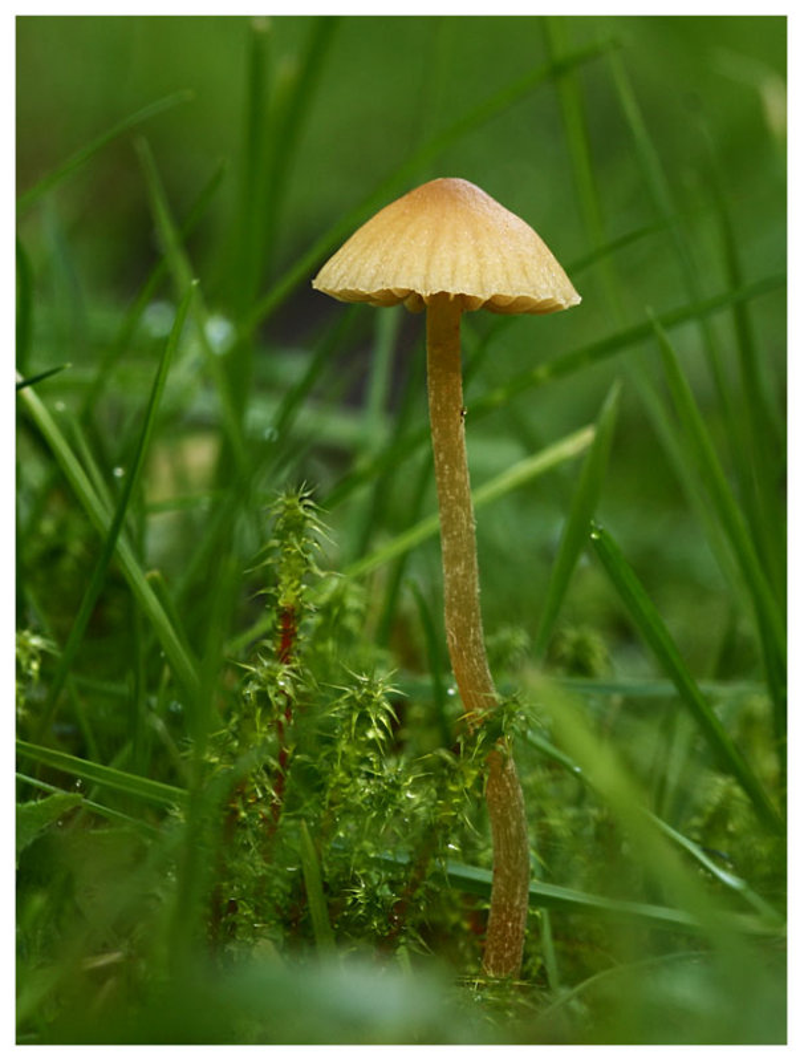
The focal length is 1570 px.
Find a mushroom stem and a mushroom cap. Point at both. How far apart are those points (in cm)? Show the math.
Mushroom stem: at (470, 635), depth ~ 12.7 cm
Mushroom cap: at (449, 256), depth ~ 11.6 cm
Gap in the image plane ~ 2.9 cm
Depth gap = 12.7 - 11.6 = 1.1 cm
Total distance = sqrt(gap in the image plane**2 + depth gap**2) = sqrt(2.9**2 + 1.1**2) = 3.1 cm
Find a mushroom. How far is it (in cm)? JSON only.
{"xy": [446, 284], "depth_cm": 11.5}
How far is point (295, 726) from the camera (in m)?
0.126
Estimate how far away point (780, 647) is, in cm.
15.6
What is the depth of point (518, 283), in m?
0.116
